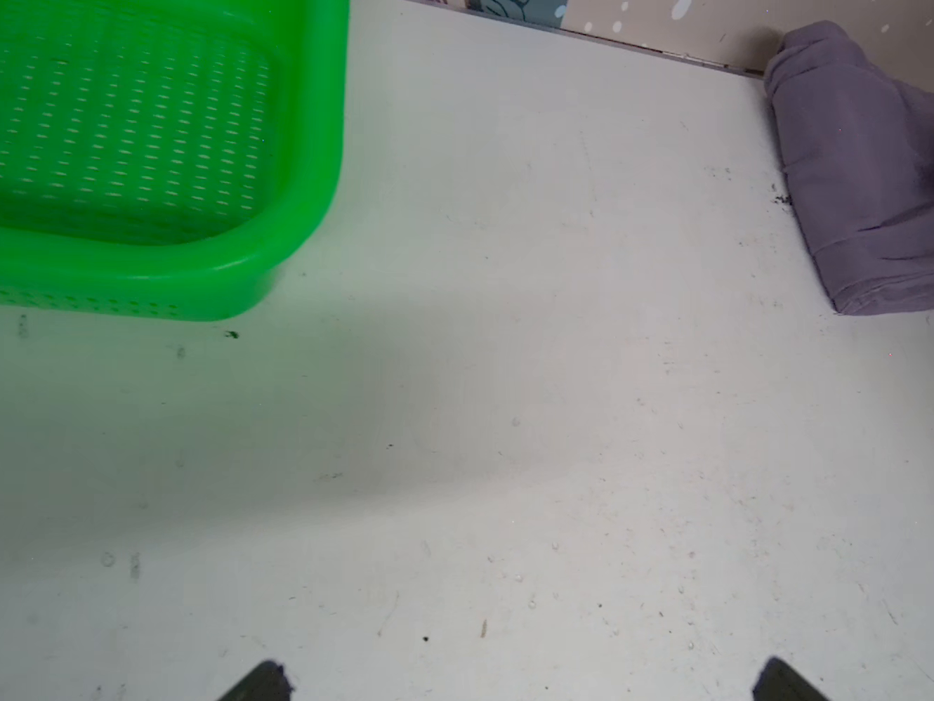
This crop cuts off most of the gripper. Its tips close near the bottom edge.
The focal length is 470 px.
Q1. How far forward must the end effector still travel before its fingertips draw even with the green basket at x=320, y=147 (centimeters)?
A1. Approx. 14.4 cm.

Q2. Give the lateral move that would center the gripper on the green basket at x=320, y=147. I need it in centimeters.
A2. Something like 7.6 cm to the left.

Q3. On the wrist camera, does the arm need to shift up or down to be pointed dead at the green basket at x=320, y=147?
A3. Up, in its own frame.

